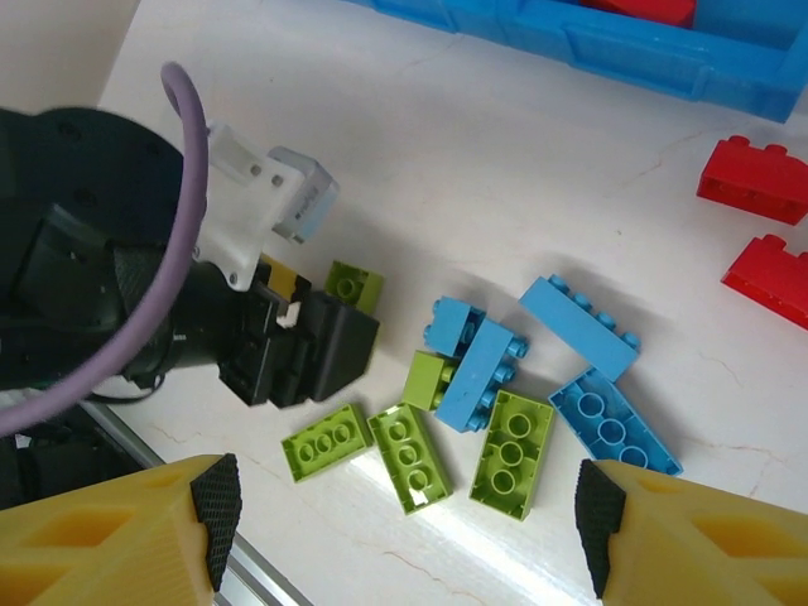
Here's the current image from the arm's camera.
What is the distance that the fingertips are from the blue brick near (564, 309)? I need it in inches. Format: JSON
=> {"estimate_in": 7.4}
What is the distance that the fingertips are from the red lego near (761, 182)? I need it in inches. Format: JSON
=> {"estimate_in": 9.1}
